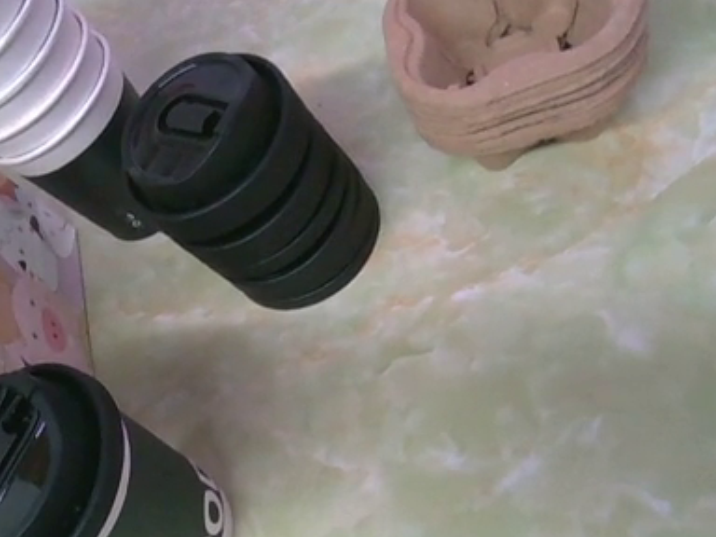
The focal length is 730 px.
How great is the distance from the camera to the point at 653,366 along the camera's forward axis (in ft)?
0.983

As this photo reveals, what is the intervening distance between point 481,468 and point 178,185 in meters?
0.174

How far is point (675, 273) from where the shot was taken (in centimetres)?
31.6

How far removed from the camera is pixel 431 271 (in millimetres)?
363

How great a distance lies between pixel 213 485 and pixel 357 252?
13.4 centimetres

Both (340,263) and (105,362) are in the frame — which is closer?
(340,263)

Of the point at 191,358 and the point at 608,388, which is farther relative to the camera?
the point at 191,358

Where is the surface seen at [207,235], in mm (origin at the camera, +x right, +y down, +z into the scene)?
(-66, -14, 316)

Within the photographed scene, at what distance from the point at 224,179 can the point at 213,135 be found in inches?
0.73

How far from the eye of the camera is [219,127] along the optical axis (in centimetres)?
29.6

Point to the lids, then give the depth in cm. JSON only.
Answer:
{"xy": [252, 181], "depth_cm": 30.2}

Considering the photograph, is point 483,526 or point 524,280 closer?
point 483,526

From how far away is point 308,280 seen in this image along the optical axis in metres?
0.362

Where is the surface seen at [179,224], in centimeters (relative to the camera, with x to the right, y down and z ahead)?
(-7.7, -1.9, 31.1)

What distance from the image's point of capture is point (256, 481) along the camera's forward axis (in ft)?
1.116

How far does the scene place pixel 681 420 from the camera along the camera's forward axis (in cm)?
28.5

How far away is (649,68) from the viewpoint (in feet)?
1.223

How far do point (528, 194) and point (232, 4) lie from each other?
0.298 m
